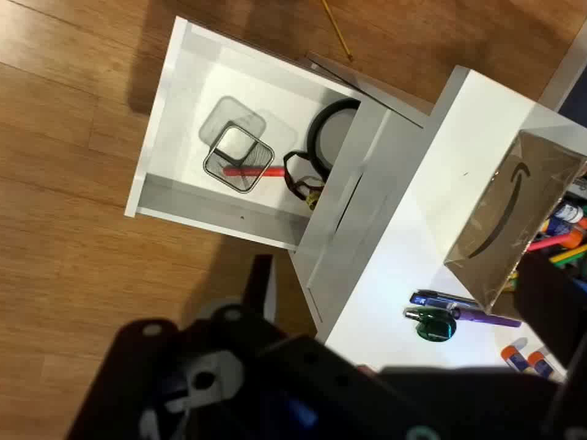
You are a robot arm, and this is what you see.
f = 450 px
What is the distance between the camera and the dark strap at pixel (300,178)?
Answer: Approximately 92.7 cm.
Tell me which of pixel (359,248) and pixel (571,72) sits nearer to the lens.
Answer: Pixel (359,248) is nearer.
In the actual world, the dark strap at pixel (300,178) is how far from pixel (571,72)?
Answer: About 89.4 cm.
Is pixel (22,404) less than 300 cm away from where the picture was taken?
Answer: yep
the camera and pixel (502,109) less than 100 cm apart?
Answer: yep
